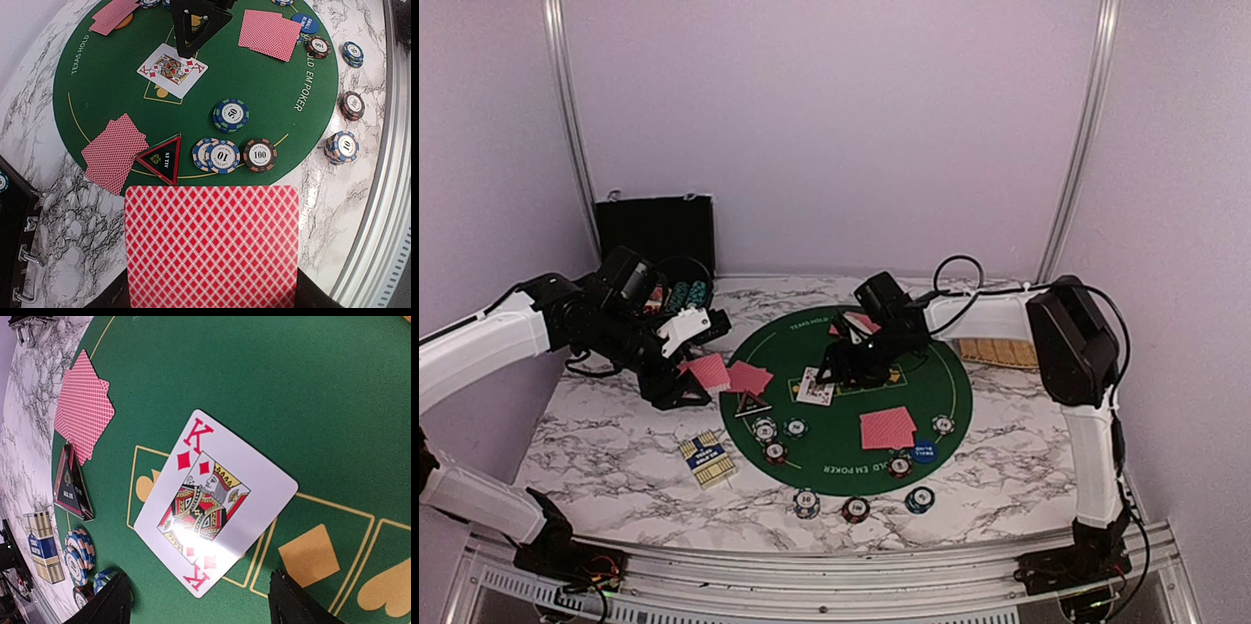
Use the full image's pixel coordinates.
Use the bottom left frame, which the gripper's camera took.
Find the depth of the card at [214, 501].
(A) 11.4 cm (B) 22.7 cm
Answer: (A)
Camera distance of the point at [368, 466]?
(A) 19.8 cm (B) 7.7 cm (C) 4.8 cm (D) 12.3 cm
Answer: (B)
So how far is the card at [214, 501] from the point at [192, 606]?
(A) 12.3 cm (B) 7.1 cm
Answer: (B)
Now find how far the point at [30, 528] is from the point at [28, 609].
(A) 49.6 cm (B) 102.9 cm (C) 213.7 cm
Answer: (A)
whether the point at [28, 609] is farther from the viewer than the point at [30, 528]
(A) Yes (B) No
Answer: (A)
